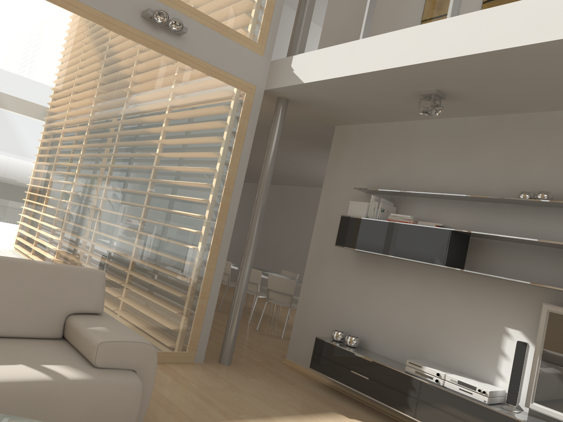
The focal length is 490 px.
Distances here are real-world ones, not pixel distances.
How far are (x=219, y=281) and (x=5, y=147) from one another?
84.3 inches

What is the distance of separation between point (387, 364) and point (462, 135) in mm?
2090

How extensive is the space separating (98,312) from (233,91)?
244 centimetres

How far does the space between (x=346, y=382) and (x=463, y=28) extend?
3.00 metres

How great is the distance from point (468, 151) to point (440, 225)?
76 centimetres

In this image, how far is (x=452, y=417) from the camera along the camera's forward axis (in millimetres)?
3546

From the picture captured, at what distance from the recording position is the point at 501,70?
3258mm

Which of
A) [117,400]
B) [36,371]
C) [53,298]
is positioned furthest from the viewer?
[53,298]

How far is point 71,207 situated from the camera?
373 cm

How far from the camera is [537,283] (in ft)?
10.8

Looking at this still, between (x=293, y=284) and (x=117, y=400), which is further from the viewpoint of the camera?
(x=293, y=284)

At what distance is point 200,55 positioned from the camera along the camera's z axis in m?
4.32

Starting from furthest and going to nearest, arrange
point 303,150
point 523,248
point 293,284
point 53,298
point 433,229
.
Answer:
point 303,150
point 293,284
point 433,229
point 523,248
point 53,298

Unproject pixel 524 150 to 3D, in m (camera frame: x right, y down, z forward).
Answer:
(1.92, -0.48, 3.86)

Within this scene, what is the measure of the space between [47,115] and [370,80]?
2.49 m

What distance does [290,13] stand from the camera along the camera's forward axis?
8.67 metres

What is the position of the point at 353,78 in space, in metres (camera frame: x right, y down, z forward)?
(0.59, -1.08, 3.98)

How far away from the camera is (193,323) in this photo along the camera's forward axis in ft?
14.8

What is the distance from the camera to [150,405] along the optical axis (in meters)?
3.29

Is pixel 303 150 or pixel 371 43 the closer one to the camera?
pixel 371 43

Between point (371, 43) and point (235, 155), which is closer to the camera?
point (371, 43)

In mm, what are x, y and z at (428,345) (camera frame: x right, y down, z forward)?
(1246, 1139, 4129)

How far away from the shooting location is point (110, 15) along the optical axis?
380 centimetres
